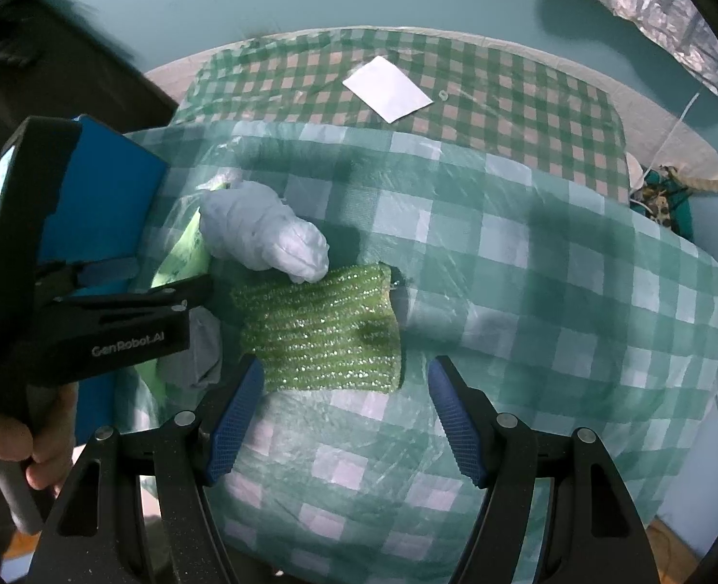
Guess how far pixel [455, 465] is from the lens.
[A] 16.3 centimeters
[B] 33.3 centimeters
[A]
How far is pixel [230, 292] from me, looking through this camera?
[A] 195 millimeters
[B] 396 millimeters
[A]
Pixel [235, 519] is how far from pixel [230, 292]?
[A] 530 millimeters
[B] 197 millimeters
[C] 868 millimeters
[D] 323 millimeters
[B]
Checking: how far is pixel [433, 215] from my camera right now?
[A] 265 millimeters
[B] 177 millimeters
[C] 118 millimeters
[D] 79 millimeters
[B]
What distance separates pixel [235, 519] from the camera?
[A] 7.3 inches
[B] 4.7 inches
[A]
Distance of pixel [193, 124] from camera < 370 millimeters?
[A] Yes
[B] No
[A]
